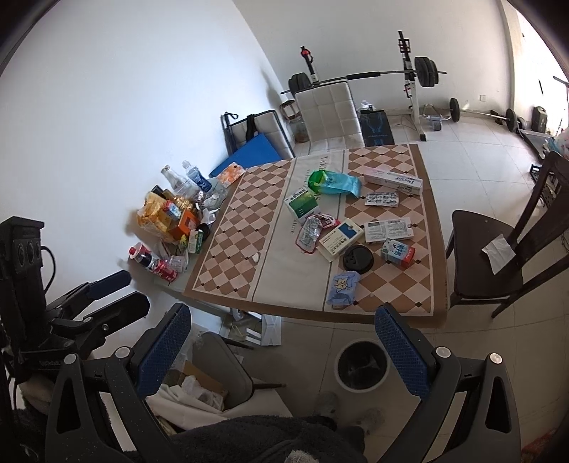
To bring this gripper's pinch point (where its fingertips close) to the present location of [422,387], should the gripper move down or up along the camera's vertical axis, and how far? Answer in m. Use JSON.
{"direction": "down", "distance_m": 0.022}

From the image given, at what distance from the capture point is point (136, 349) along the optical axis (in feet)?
0.235

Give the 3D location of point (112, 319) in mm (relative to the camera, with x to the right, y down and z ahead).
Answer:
(-112, 51, 104)

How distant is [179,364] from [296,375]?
0.701 m

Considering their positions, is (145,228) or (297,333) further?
(297,333)

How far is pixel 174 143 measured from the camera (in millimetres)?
1059

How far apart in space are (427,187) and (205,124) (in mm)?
1355

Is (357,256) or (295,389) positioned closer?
(357,256)

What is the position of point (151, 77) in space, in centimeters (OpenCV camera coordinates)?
(-75.6, -93.9, 80.3)

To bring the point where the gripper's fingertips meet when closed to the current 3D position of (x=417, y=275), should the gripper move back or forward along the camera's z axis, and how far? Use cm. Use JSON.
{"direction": "forward", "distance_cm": 37.0}

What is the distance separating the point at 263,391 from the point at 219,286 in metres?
0.644

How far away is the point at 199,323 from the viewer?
1255 millimetres

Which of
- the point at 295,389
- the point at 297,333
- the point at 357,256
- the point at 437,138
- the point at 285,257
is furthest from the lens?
the point at 437,138

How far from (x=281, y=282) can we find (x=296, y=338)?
0.783m

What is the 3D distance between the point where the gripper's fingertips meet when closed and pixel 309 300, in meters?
0.490

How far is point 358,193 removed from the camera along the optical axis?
0.724 metres

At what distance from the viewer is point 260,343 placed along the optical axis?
4.338ft

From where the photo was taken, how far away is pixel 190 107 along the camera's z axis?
3.669 ft

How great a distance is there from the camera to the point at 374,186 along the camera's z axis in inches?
28.28

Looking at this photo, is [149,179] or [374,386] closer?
[374,386]

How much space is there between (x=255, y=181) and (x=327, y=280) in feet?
2.092

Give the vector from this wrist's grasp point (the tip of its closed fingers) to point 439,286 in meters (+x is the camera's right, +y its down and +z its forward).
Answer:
(0.402, 0.078, 0.325)

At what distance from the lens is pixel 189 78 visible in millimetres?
1060

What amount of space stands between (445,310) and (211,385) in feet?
2.812

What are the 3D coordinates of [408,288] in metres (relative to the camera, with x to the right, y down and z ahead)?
(0.323, 0.121, 0.494)

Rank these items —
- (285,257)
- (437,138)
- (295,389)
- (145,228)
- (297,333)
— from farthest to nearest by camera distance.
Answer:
(437,138), (297,333), (295,389), (145,228), (285,257)

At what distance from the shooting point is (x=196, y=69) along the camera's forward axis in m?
1.089
